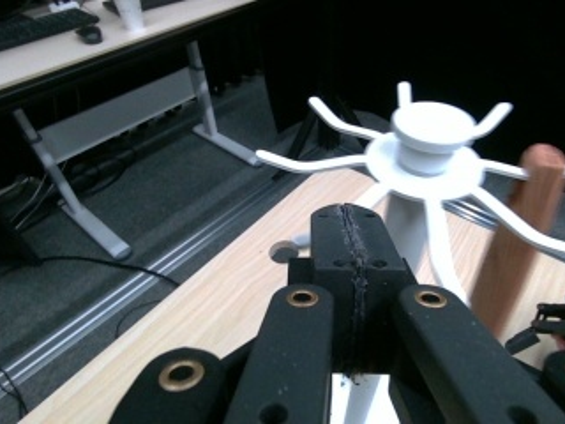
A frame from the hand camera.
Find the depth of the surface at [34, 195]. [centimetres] 179.4 cm
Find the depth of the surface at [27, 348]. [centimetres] 130.9 cm
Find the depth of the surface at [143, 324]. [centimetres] 56.5 cm
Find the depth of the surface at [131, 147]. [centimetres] 207.9 cm
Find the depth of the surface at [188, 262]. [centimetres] 151.0 cm
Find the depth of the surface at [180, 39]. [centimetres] 117.5 cm
